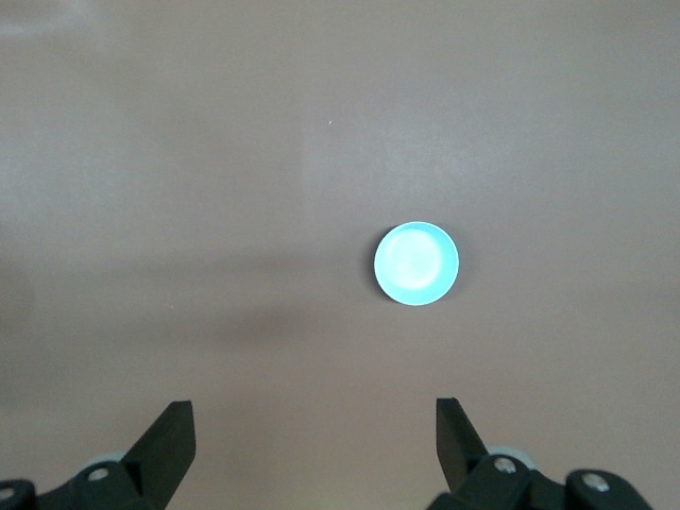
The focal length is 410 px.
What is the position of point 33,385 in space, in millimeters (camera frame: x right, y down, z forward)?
(-506, 211, 667)

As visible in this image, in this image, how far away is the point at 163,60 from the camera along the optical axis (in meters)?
0.59

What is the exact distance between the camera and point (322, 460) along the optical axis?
0.68 m

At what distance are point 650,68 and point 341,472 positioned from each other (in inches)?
30.64

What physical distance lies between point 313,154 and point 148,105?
0.26 meters

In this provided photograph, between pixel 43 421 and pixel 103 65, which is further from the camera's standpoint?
pixel 43 421

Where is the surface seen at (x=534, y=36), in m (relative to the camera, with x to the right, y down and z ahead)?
(0.276, -0.316, 0.584)

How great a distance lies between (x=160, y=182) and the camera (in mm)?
620

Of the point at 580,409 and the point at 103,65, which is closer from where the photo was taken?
the point at 103,65

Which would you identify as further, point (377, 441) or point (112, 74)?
point (377, 441)

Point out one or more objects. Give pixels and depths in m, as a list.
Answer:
- blue bowl (415, 264): 0.624 m

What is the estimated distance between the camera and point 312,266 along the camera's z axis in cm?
63.4

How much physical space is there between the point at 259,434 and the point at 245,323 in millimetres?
189

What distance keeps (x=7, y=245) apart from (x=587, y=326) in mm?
916

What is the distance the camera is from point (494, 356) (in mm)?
649

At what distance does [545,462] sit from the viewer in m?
0.67

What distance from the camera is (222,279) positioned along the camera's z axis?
0.64 m

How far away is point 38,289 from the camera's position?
645 mm
